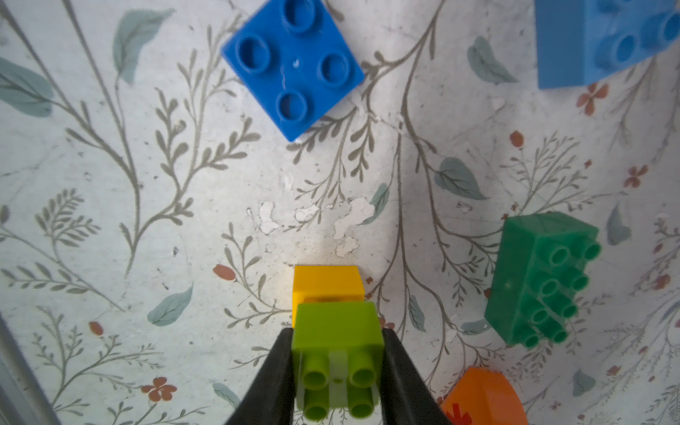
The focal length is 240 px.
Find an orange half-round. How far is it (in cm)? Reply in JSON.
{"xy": [485, 397], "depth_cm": 14.9}
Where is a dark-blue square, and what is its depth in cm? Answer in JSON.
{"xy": [293, 66], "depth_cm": 7.5}
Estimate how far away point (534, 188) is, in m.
0.121
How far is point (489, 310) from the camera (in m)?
0.142
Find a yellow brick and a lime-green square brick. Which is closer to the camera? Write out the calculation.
Yellow brick: pixel (326, 282), depth: about 10.9 cm
Lime-green square brick: pixel (336, 331), depth: about 8.6 cm
Comparison: 8.6 < 10.9
Closer: lime-green square brick
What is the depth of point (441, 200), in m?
0.116
